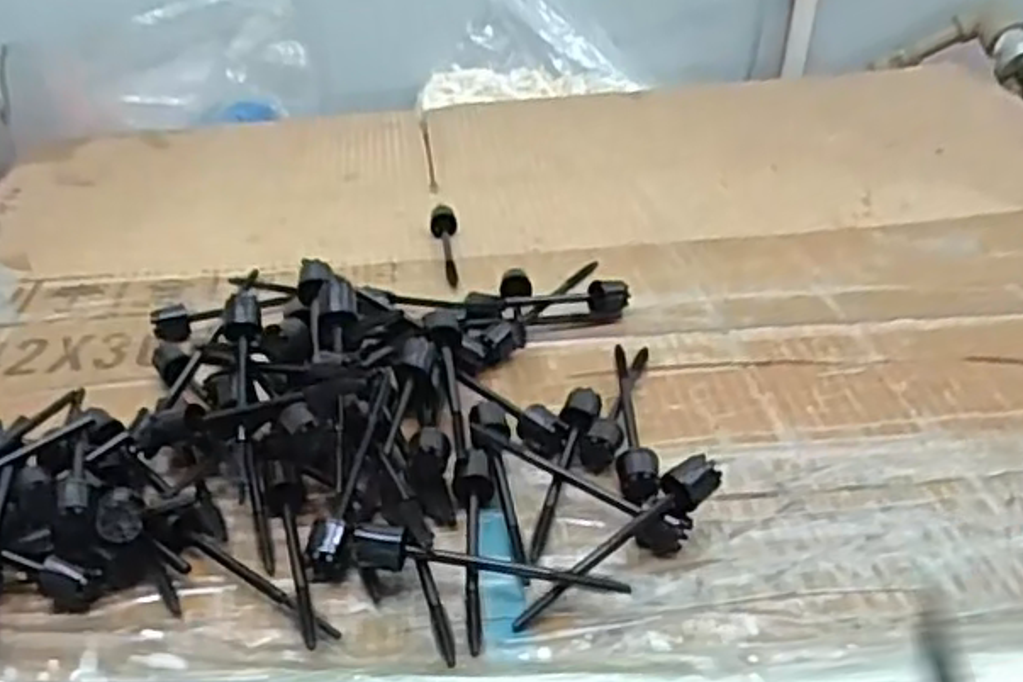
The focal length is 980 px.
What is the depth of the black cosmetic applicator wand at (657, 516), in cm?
31.7
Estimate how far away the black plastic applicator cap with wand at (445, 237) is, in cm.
53.1
